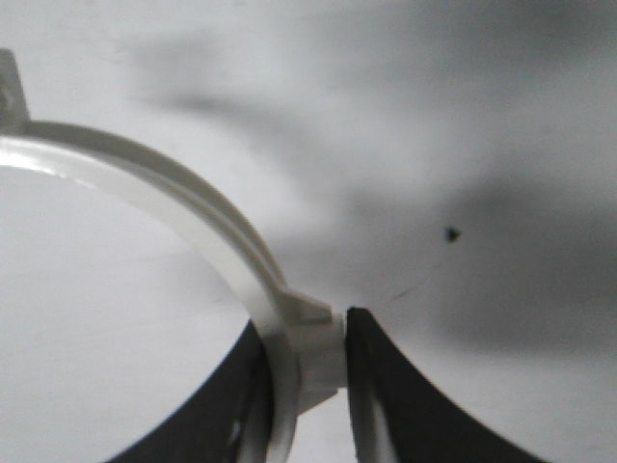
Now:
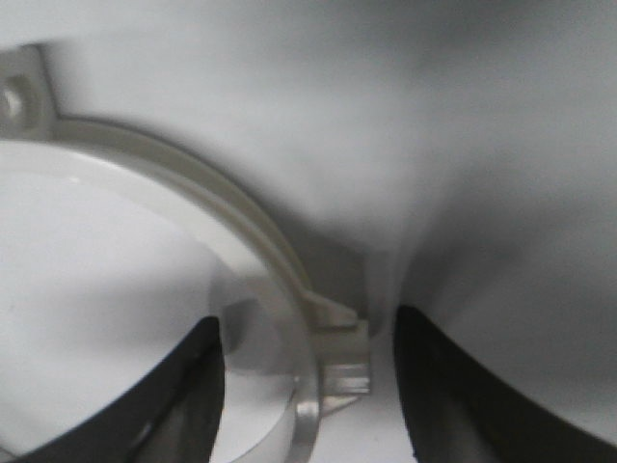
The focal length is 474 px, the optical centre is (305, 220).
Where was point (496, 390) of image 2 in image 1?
on the gripper
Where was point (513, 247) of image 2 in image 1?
out of view
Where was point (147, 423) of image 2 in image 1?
on the gripper
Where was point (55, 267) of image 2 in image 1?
out of view
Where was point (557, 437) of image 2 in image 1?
on the gripper
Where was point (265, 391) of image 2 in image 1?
out of view
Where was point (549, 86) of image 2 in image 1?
out of view
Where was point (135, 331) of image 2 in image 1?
out of view
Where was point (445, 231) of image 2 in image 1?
out of view
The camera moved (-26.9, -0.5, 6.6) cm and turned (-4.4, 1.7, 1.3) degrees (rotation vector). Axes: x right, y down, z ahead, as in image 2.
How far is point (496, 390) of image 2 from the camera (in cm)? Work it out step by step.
In image 1: it moves with the camera, so can't triangulate
Estimated depth ~ 7.9 cm
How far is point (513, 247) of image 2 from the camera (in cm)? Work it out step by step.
In image 1: out of view, so can't triangulate
Estimated depth ~ 11.0 cm
